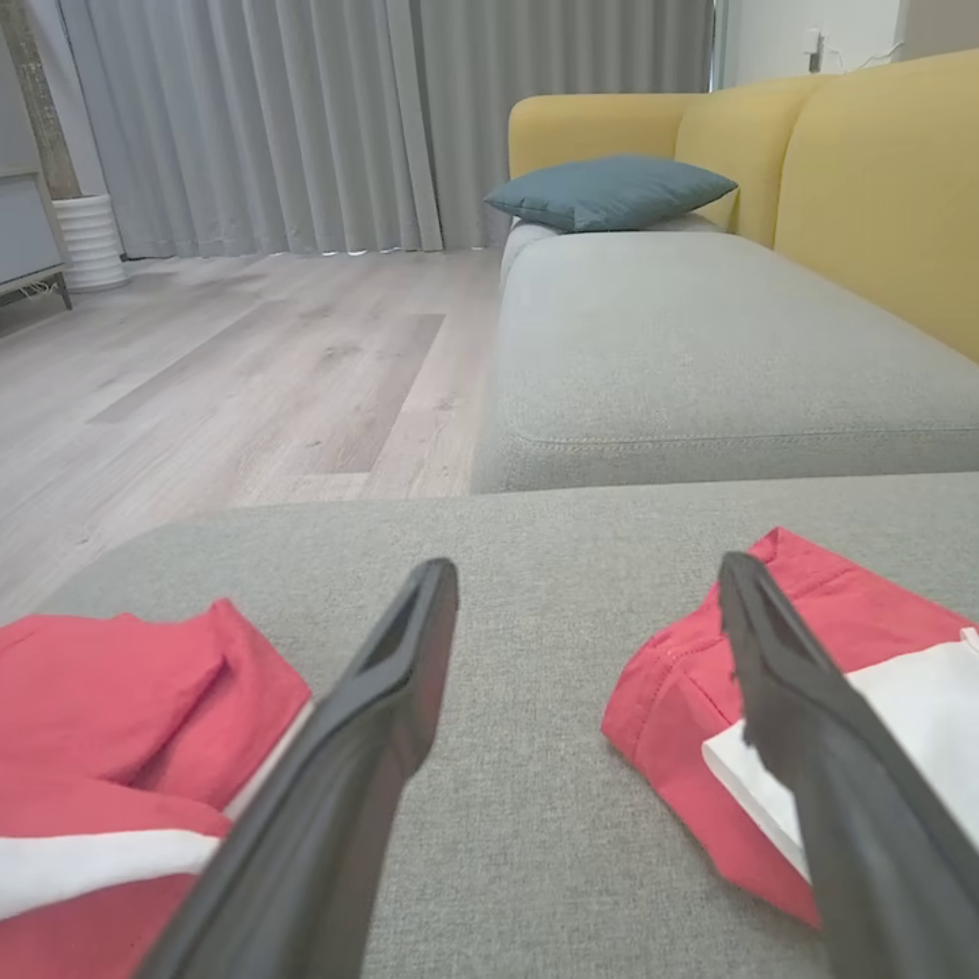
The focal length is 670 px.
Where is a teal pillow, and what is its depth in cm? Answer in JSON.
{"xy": [617, 192], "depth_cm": 155.9}
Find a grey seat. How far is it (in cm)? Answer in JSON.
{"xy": [551, 879], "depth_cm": 20.1}
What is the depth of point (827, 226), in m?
1.231
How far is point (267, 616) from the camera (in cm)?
32.0
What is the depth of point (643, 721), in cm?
22.8
